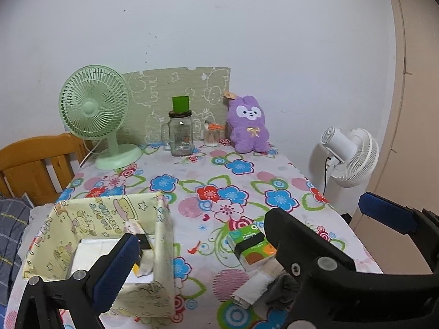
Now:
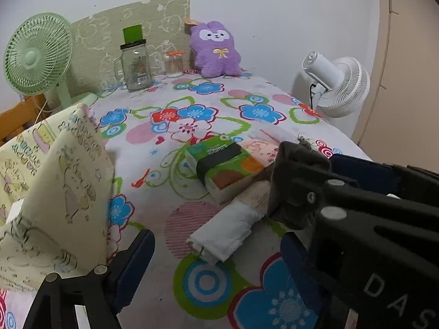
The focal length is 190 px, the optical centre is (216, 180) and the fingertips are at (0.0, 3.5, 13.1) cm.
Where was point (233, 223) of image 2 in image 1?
[256, 285]
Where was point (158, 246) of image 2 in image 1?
[208, 293]
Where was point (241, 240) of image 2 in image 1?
[261, 293]
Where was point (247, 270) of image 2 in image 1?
[260, 310]
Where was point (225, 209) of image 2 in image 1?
[253, 277]
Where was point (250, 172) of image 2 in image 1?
[269, 255]
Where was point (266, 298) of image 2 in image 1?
[269, 326]
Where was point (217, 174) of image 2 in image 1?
[248, 254]
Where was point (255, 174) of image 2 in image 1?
[272, 256]
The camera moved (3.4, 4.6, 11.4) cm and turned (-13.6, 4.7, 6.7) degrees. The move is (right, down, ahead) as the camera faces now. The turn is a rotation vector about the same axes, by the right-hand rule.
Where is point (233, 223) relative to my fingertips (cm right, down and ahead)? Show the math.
In image 1: (256, 285)
Lens distortion: too large to triangulate
Depth ≈ 14.4 cm
Right of the camera = (x - centre x) × depth / focal length = (233 - 216) × 14.4 / 190 = 1.3 cm
Down from the camera = (y - centre y) × depth / focal length = (223 - 180) × 14.4 / 190 = 3.3 cm
Offset = (right, down, depth) - fingertips = (1.3, 3.3, 14.4) - (0.0, 3.5, 13.1) = (1.3, -0.2, 1.3) cm
Between the fingers? maybe
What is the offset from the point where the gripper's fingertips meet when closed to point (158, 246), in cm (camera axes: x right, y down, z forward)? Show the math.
In image 1: (208, 293)
Lens distortion: too large to triangulate
Depth ≈ 15.0 cm
Right of the camera ≈ -4.9 cm
Down from the camera ≈ 5.6 cm
Offset = (right, down, depth) - fingertips = (-4.9, 5.6, 15.0) - (0.0, 3.5, 13.1) = (-4.9, 2.1, 1.9) cm
Between the fingers? no
